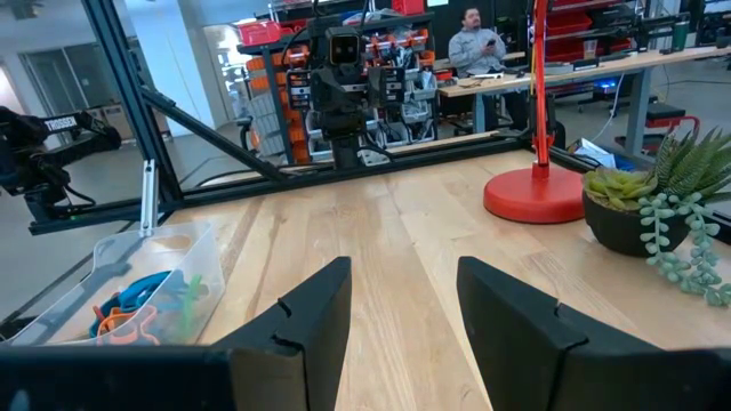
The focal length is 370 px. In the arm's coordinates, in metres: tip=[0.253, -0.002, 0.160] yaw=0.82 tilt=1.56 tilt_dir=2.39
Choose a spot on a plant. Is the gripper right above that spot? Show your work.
Plant: pixel (691, 171)
Where the gripper would land: below the picture
Offset right in the picture ≈ 0.269 m
Offset up in the picture ≈ 0.221 m
Picture right, in the arm's axes = (cos(yaw), sin(yaw)) = (cos(0.82), sin(0.82)) = (0.682, 0.731)
Picture up, in the arm's axes = (-sin(yaw), cos(yaw)) = (-0.731, 0.682)
Move = offset right × picture right + offset up × picture up = 0.269 × (0.682, 0.731) + 0.221 × (-0.731, 0.682) = (0.022, 0.347) m
New position = tip + move = (0.253, -0.002) + (0.022, 0.347) = (0.275, 0.345) m
Length of the move = √(0.022² + 0.347²) = 0.348 m
Lined up (within 0.02 m)? 0.348 ≥ 0.02, so no
